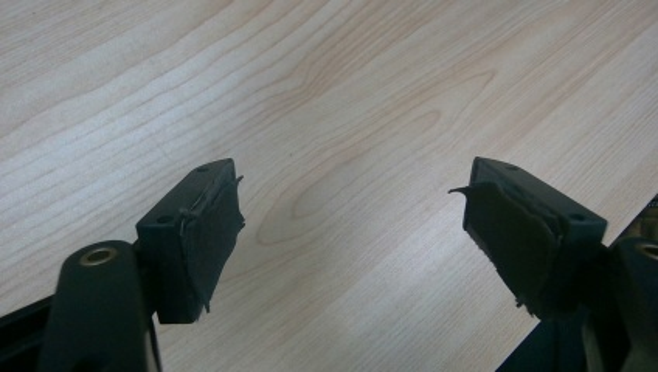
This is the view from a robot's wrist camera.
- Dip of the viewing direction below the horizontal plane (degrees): 76
